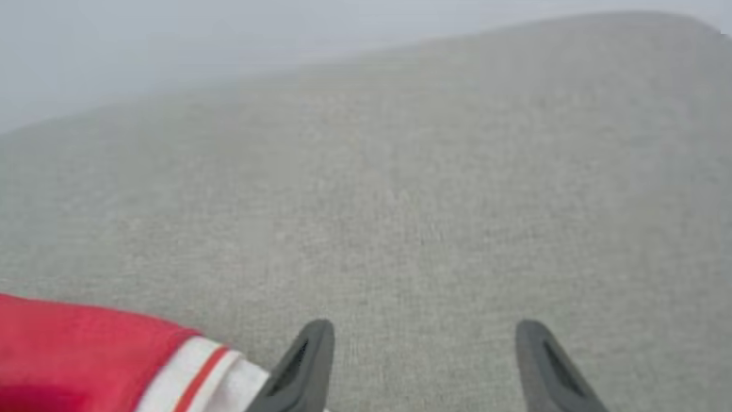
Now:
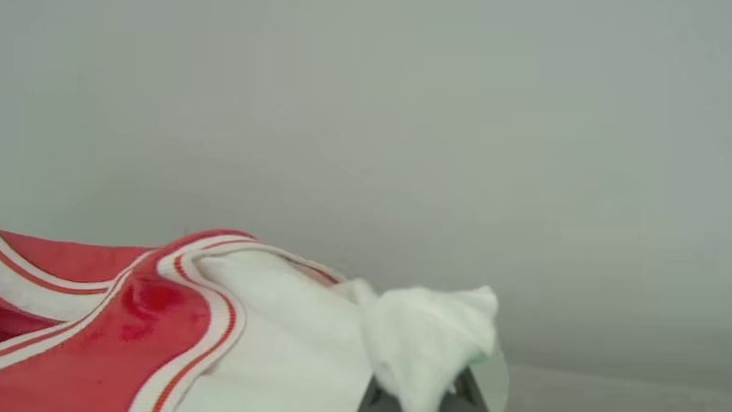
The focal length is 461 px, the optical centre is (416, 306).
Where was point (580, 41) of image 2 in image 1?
out of view
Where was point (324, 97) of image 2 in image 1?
out of view
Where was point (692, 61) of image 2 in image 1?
out of view
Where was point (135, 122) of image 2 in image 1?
out of view
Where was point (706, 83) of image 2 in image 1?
out of view
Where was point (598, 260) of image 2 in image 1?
out of view
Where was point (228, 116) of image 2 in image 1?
out of view
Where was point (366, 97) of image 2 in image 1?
out of view
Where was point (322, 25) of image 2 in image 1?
out of view
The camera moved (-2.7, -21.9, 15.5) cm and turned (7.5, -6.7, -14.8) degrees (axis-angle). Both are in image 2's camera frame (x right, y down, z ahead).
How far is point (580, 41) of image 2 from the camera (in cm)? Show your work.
Match in image 1: out of view, so can't triangulate
Estimated depth: about 26.5 cm
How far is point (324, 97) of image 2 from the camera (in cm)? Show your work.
Match in image 1: out of view, so can't triangulate
Estimated depth: about 31.3 cm
